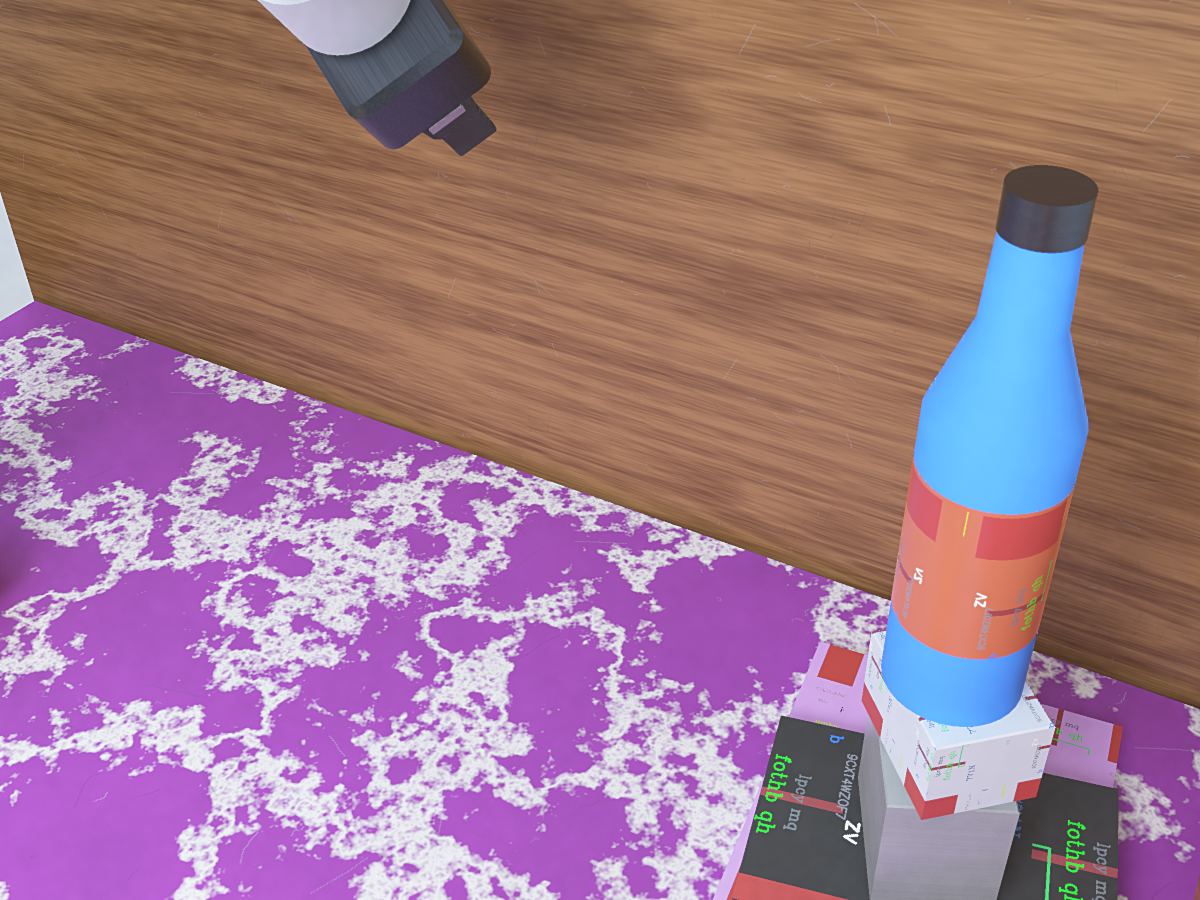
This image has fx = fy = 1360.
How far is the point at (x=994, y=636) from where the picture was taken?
53.2 centimeters

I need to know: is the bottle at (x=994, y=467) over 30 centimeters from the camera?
yes

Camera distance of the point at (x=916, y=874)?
61.7 centimeters

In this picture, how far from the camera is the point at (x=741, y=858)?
66.5 centimeters

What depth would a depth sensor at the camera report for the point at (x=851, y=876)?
64.4 centimeters

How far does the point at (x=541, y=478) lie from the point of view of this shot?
92.0 centimeters

